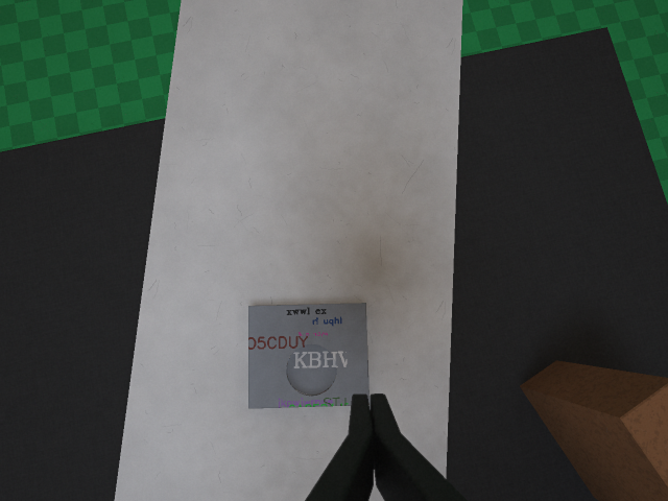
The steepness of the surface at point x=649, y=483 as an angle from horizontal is 90°.
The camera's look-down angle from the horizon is 81°.
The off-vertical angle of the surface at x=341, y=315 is 90°.
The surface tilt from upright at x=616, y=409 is 0°.
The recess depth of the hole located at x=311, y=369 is 0.007 m.
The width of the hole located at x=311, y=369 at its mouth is 0.038 m.
